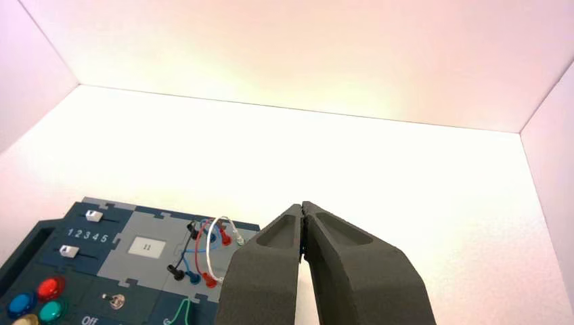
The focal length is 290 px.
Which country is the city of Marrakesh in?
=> Marrakesh is in Morocco.
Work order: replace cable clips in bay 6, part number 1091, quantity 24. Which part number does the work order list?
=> The work order lists part number 1091.
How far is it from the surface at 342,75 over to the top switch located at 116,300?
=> 51.8 cm
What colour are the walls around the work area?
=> White with a pinkish tint
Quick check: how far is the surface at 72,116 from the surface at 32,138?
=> 10.0 cm
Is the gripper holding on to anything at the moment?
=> No, its fingers are closed together and don't appear to be holding anything.
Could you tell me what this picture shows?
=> A dark gripper reaches into a pale, brightly lit enclosure, with a panel of switches, buttons and plugged-in wires at the lower left.
